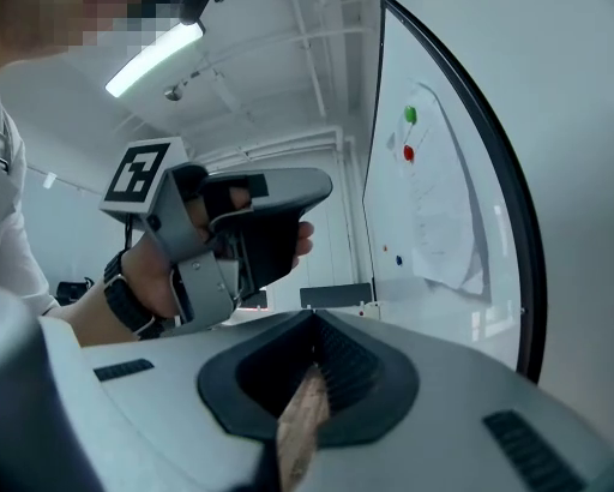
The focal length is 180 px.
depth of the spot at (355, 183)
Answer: Its depth is about 2112mm.
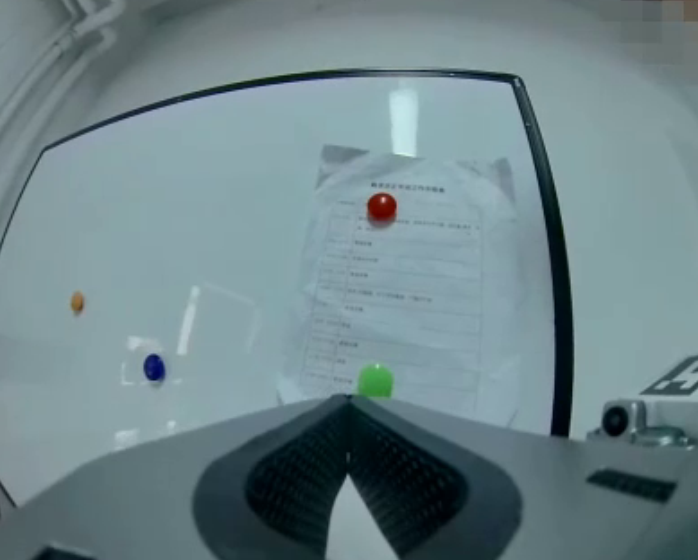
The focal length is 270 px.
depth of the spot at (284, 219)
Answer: Its depth is about 281mm.
